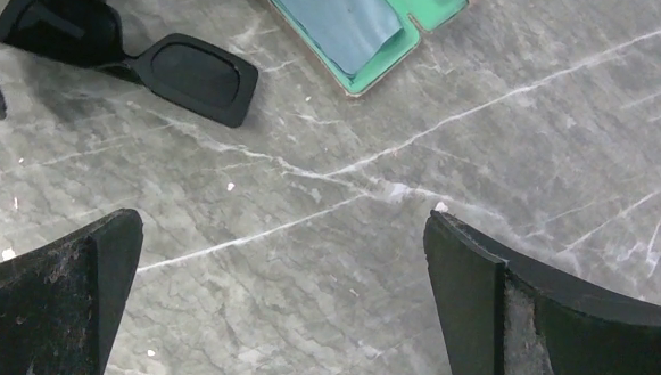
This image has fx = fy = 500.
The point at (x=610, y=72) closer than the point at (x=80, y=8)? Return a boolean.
False
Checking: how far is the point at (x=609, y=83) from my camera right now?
0.380 m
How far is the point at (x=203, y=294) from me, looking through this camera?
0.299 m
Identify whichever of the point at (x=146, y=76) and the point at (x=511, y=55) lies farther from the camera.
The point at (x=511, y=55)
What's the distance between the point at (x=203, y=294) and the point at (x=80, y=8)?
0.183 m
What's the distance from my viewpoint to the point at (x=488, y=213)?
0.350 m
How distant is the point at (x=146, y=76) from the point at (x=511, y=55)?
0.253 m
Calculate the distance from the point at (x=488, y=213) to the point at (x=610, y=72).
0.150 m
